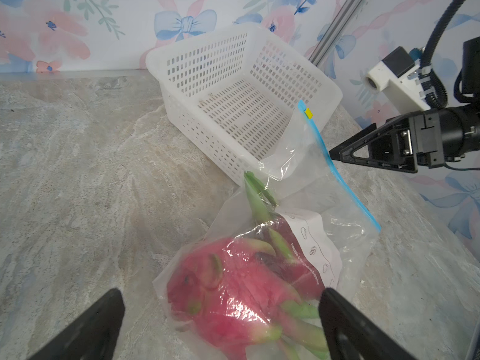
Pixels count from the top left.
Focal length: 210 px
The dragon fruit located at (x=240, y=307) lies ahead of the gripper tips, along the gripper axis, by 4.9cm.
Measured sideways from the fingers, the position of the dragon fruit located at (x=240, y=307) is 1.5cm right.
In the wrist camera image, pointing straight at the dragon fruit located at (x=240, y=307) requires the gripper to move down.
